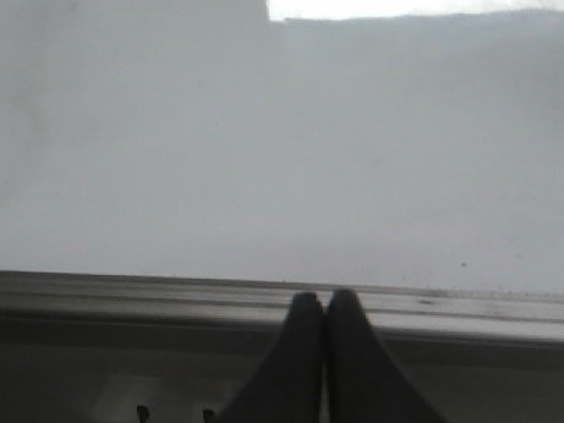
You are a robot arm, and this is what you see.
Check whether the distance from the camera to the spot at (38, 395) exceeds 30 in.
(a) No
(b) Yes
a
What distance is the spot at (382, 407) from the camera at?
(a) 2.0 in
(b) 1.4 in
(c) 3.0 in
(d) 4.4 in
c
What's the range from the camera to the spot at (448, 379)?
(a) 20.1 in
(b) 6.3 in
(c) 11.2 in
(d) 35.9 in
c
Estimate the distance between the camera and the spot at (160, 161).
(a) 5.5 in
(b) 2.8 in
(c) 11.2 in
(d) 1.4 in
c
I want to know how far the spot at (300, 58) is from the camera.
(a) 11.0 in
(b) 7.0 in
a
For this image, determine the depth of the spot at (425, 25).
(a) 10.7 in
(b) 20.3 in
a
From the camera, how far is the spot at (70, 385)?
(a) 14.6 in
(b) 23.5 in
a
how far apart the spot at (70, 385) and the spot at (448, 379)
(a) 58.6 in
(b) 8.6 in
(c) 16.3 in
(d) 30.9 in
b
